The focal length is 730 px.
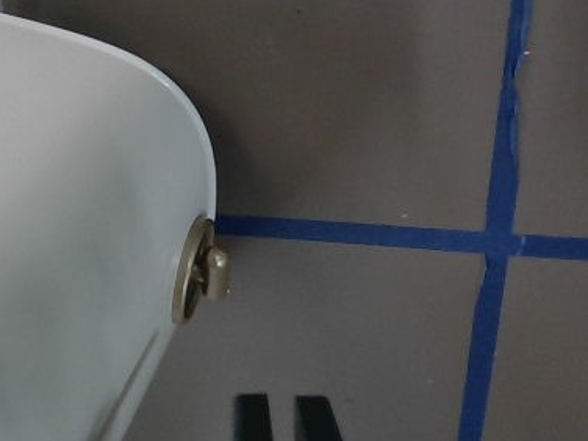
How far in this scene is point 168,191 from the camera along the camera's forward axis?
22.9 centimetres

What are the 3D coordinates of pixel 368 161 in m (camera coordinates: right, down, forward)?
(0.028, -0.022, 0.275)

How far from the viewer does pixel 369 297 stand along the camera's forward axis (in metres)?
0.311

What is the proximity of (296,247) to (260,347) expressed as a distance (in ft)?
0.203

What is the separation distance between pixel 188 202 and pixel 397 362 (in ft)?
0.444

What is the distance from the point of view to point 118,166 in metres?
0.208

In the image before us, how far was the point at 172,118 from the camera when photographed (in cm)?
23.7

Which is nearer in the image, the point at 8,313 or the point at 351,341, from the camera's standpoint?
the point at 8,313

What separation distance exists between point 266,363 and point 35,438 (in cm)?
18.7

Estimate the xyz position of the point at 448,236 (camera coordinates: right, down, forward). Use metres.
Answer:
(0.059, 0.006, 0.287)

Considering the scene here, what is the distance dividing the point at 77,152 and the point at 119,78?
39 mm

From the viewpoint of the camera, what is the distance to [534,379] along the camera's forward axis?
32.0 centimetres

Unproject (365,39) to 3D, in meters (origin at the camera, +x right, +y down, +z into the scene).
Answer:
(0.024, -0.062, 0.248)

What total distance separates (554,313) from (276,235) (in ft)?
0.372

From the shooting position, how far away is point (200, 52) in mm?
261

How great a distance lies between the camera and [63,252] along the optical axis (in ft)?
0.590

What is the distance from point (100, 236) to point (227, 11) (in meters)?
0.100

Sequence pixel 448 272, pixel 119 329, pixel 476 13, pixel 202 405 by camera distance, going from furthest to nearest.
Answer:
pixel 202 405, pixel 448 272, pixel 476 13, pixel 119 329

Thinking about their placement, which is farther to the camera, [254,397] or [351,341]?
[351,341]

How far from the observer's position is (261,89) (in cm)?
26.5

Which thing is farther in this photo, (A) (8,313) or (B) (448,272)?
(B) (448,272)

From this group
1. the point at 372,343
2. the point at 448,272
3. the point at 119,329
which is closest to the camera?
the point at 119,329

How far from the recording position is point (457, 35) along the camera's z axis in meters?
0.242
